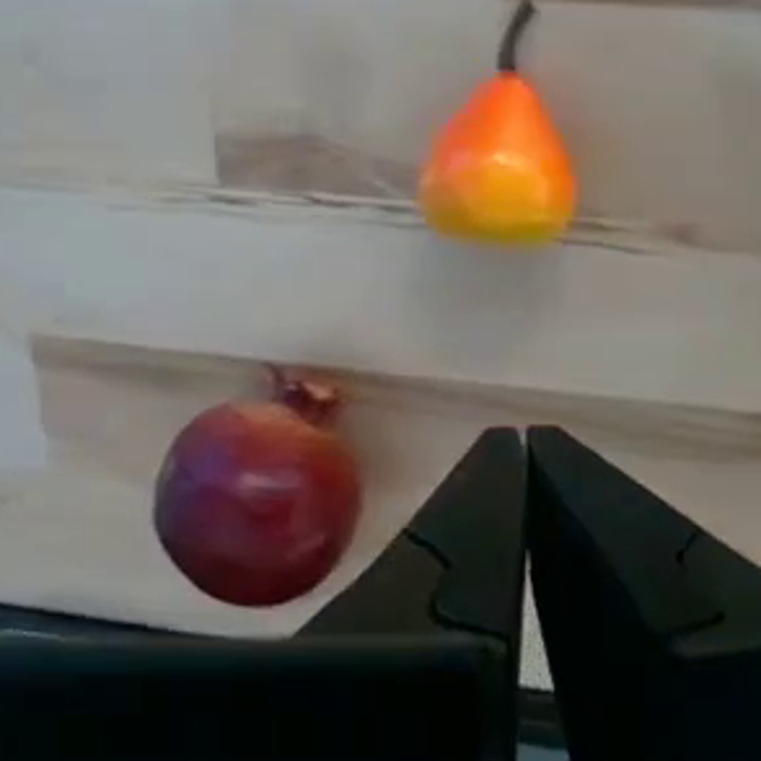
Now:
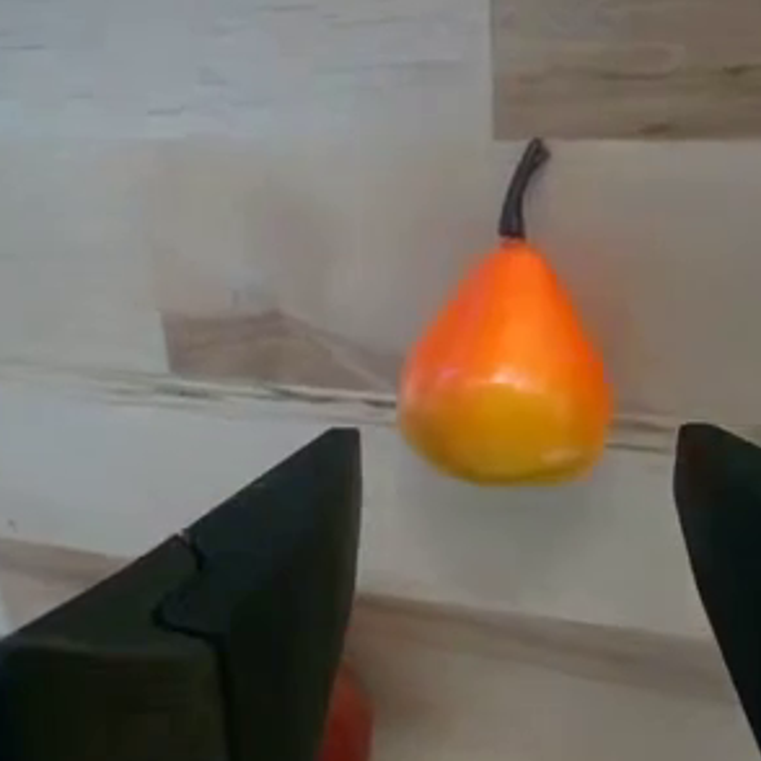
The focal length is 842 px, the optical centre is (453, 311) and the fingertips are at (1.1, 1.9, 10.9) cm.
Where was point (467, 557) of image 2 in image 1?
[457, 331]
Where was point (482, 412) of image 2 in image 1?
[487, 182]
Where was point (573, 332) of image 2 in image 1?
[552, 138]
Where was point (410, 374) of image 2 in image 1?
[428, 167]
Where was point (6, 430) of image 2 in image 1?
[62, 235]
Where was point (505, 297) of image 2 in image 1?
[502, 110]
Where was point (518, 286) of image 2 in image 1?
[512, 103]
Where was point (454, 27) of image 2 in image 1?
out of view
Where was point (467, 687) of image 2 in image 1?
[444, 446]
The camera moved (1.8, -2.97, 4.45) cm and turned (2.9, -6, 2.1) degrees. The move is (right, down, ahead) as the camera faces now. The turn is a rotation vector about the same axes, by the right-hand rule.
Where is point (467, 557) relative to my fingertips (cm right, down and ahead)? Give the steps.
Match in image 1: (457, 331)
Lens distortion: small
Without the rotation = (457, 331) rotated by (-2.9, 6, -2.1) degrees = (547, 372)
Disparity in y = 372 - 557 = -185 px
Pixels from centre = 372 - 311 = 61 px
Depth = (focal length · move down - pixels from centre · move ahead) / disparity = (842 · (-2.97) - 61 · 4.45) / (-185) = (-2500.74 - 271.45) / (-185) = -2772.19 / (-185) = 15.0 cm
Right of the camera = (x - centre x) · depth / focal length = (467 - 453) · 15.0 / 842 = 0.2 cm
Down from the camera = (y - centre y) · depth / focal length = (557 - 311) · 15.0 / 842 = 4.4 cm
From the fingertips = (right, down, depth) - fingertips = (0.2, 4.4, 15.0) - (1.1, 1.9, 10.9) = (-0.9, 2.5, 4.1) cm
Between the fingers? no
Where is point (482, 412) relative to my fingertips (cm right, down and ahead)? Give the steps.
Match in image 1: (487, 182)
Lens distortion: small
Without the rotation = (487, 182) rotated by (-2.9, 6, -2.1) degrees = (571, 222)
Disparity in y = 222 - 412 = -190 px
Pixels from centre = 222 - 311 = -89 px
Depth = (focal length · move down - pixels from centre · move ahead) / disparity = (842 · (-2.97) - (-89) · 4.45) / (-190) = (-2500.74 - (-396.05)) / (-190) = -2104.69 / (-190) = 11.1 cm
Right of the camera = (x - centre x) · depth / focal length = (482 - 453) · 11.1 / 842 = 0.4 cm
Down from the camera = (y - centre y) · depth / focal length = (412 - 311) · 11.1 / 842 = 1.3 cm
From the fingertips = (right, down, depth) - fingertips = (0.4, 1.3, 11.1) - (1.1, 1.9, 10.9) = (-0.7, -0.6, 0.2) cm
Between the fingers? yes
